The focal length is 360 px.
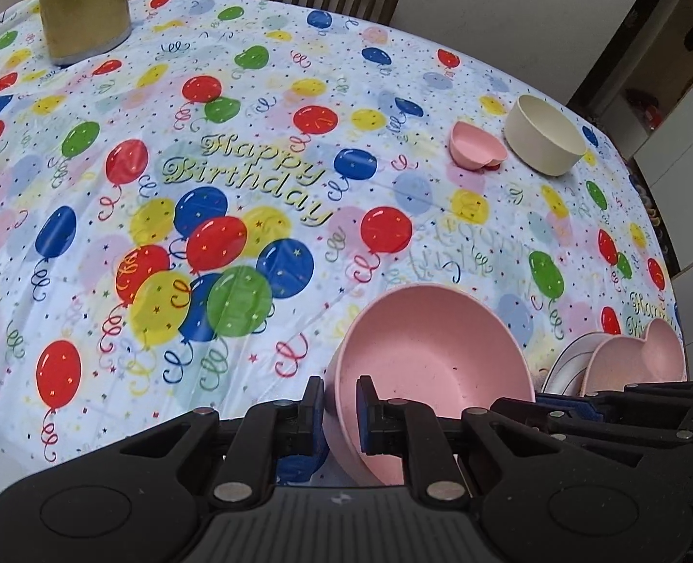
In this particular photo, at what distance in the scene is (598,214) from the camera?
38.8cm

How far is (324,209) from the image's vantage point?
28.6cm

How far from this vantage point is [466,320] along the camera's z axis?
193 millimetres

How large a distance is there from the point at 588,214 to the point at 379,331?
358 mm

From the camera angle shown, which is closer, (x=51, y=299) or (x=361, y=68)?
(x=51, y=299)

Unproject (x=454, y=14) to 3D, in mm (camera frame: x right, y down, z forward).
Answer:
(354, -878, 913)

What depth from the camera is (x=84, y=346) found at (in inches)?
7.66

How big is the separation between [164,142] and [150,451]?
0.289 metres

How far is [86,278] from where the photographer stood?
21.4 centimetres

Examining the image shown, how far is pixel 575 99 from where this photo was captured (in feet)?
7.475

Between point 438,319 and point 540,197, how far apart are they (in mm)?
260

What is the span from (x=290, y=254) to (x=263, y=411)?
0.176m

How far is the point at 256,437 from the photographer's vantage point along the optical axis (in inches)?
3.08

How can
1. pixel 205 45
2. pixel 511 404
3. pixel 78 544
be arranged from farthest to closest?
pixel 205 45 > pixel 511 404 > pixel 78 544

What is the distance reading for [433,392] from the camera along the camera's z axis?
193 mm

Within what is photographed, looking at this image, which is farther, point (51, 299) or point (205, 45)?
point (205, 45)

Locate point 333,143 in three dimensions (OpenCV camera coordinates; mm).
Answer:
(-12, -130, 324)

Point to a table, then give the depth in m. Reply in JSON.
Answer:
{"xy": [101, 411], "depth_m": 0.180}
